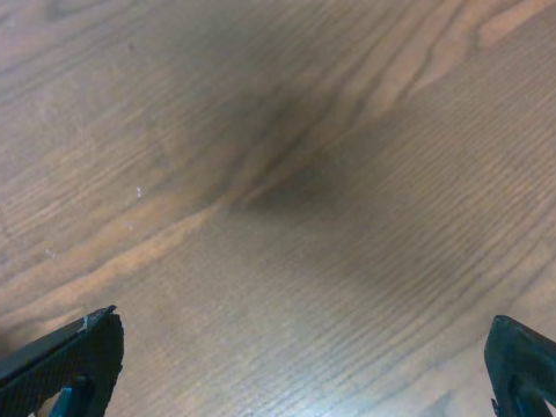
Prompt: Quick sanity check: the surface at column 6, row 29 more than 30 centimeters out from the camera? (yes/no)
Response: Yes

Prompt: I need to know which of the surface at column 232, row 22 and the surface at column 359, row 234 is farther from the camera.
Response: The surface at column 232, row 22

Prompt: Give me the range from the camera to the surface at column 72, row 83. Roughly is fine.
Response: Around 34 centimeters

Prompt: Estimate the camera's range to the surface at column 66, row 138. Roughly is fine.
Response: Around 32 centimeters

